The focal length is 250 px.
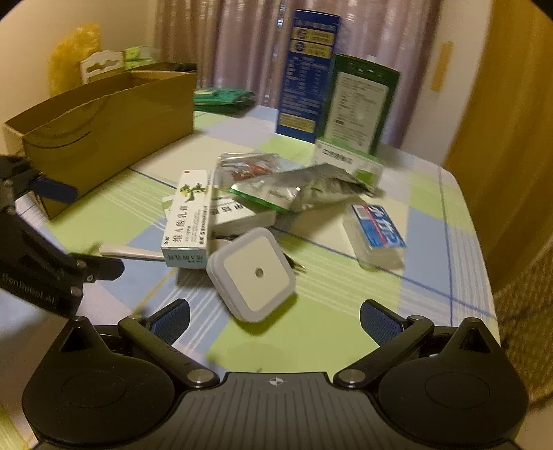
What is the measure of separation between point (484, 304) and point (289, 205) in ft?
0.912

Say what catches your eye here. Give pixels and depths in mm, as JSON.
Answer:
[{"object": "tall blue box", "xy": [309, 73], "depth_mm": 399}]

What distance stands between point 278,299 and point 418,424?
16.9 cm

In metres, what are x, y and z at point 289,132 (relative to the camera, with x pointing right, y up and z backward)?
(0.028, 0.215, -0.492)

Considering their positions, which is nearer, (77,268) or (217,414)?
(217,414)

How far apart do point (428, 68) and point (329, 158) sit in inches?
42.27

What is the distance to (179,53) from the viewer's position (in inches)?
53.36

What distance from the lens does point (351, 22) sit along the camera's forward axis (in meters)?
0.912

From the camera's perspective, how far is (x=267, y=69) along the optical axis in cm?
121.2

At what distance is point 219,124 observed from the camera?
0.508 metres

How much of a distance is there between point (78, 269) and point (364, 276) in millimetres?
251

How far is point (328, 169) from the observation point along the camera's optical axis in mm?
284

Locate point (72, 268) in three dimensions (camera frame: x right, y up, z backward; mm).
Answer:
(-117, -16, -114)

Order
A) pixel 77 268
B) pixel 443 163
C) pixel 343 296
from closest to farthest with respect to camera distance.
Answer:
pixel 77 268, pixel 343 296, pixel 443 163

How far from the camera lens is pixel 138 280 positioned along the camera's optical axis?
214 millimetres

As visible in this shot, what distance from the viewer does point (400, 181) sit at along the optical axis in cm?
43.1

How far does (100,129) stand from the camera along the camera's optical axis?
26.6cm

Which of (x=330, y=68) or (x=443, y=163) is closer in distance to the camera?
(x=330, y=68)
